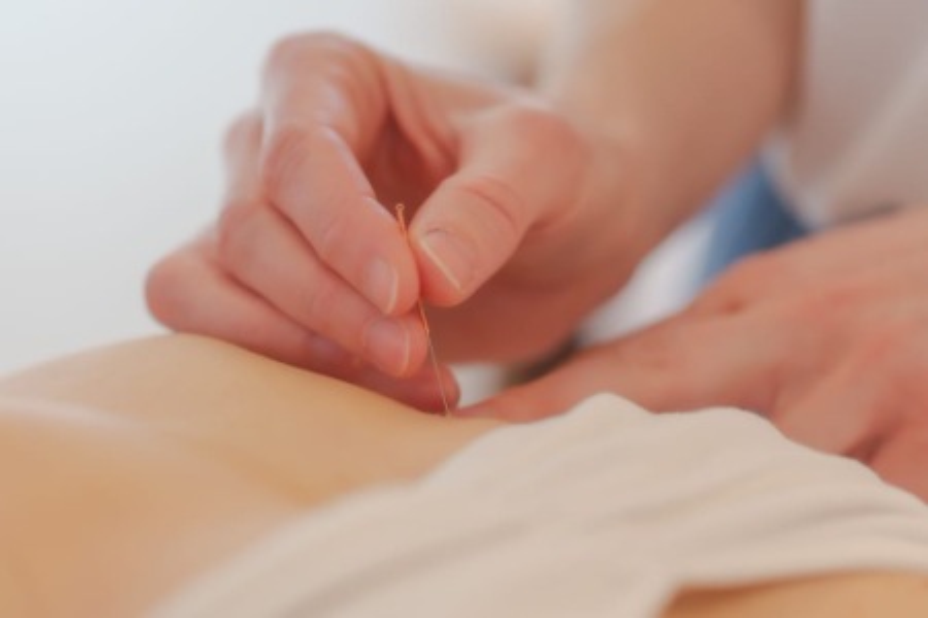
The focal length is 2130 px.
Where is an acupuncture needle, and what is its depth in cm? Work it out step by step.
Pixel: (425, 320)
Opposite edges: (396, 204), (448, 415)
Span in pixels = sqrt((448 - 396)**2 + (415 - 204)**2) = 217 px
Physical span ~ 4.6 cm
Distance = focal length * physical span / span in pixels = 2130 * 4.6 / 217 = 45.2 cm
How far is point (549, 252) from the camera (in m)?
0.53
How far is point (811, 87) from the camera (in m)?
0.67
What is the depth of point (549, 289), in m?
0.55
